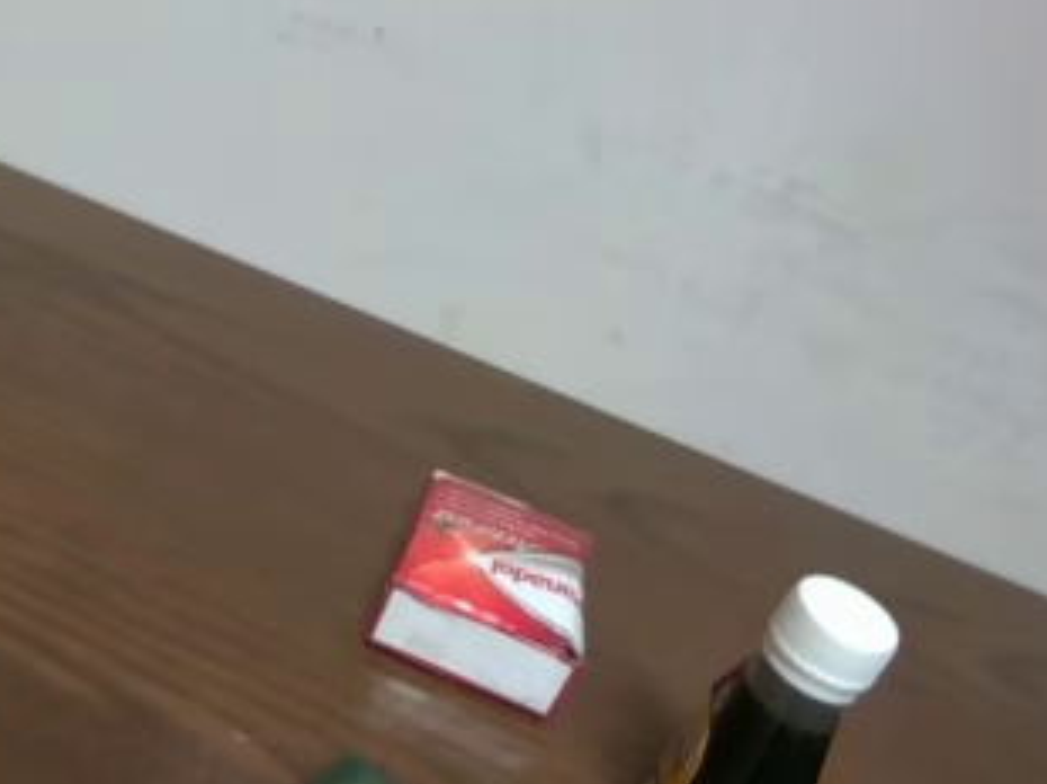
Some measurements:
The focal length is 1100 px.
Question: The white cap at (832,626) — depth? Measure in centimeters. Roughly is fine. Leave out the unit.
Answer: 28

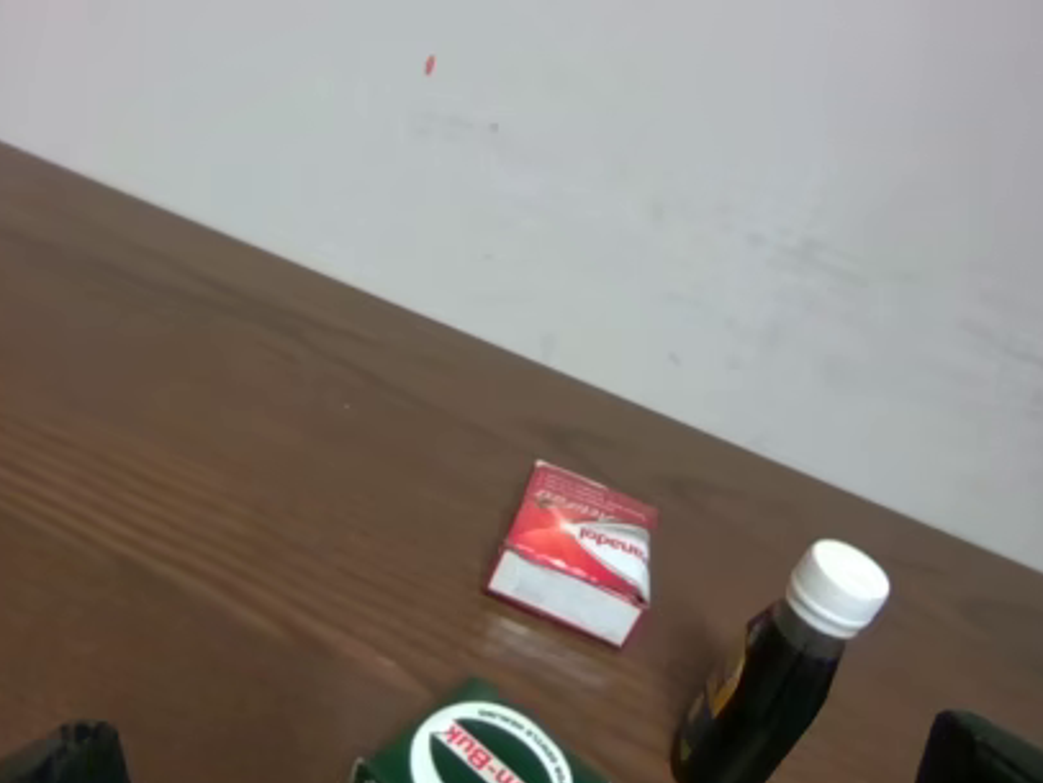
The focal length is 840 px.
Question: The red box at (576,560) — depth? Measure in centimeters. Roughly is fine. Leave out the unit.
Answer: 37

